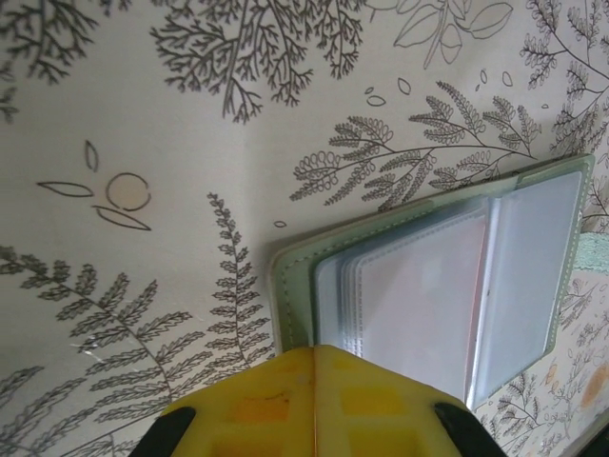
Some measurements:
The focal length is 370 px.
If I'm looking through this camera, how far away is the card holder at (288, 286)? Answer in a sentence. I'd say 8.8 centimeters.
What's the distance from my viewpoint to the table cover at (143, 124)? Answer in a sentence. I'd estimate 6.6 centimeters.
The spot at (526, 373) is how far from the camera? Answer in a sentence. That's 20.4 centimeters.
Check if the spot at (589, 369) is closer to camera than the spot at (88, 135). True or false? false
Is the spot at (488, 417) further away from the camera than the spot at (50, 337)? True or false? true
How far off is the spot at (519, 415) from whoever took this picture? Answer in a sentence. It's 21.6 centimeters away.
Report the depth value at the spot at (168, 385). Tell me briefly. Roughly 8.4 centimeters from the viewpoint.
